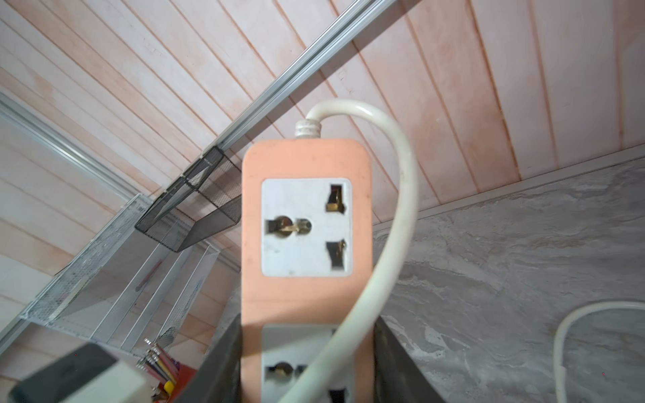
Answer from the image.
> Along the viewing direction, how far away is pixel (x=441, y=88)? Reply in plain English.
Its depth is about 36.2 cm.
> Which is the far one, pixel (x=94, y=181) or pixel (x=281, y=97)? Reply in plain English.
Pixel (x=94, y=181) is the farther one.
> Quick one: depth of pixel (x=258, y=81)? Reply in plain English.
Maybe 42.7 cm.
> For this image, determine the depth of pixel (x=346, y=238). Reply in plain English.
It's 7.3 cm away.
